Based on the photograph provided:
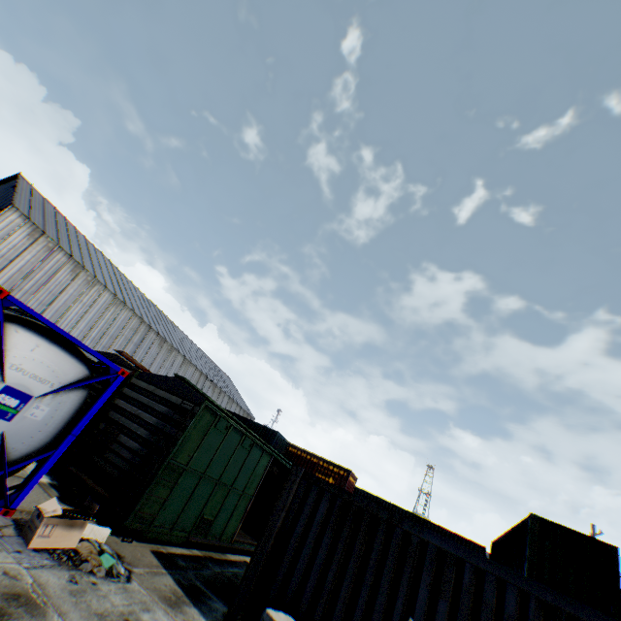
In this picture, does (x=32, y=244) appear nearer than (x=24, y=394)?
No

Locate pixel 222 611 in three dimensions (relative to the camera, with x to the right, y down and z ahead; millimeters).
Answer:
(-1822, 6250, 6441)

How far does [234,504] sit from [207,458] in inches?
110

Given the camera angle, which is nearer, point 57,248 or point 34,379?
point 34,379

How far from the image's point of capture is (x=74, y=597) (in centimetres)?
444

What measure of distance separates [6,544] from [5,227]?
30713 mm

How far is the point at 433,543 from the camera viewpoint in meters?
5.48

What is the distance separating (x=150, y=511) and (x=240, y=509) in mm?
4165

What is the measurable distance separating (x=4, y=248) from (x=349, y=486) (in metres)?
33.6

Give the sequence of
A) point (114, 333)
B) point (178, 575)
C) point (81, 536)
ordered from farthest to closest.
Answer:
point (114, 333), point (178, 575), point (81, 536)

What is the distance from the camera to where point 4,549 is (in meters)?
4.63

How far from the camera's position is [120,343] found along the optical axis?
34.6 metres

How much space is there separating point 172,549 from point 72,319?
29532 mm

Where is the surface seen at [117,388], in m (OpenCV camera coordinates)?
(-6.29, 2.55, 10.13)

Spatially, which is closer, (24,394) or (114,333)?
(24,394)

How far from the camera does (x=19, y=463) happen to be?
5668mm

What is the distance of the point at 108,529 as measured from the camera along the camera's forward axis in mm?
6453

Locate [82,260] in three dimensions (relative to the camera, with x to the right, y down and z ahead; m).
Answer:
(-23.59, -5.18, 32.19)

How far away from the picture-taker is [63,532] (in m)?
5.30

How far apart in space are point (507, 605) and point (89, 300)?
123ft

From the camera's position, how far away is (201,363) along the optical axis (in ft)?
167

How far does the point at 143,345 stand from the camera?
37.3m

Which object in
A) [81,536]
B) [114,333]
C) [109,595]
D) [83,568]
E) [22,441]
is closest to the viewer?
[109,595]
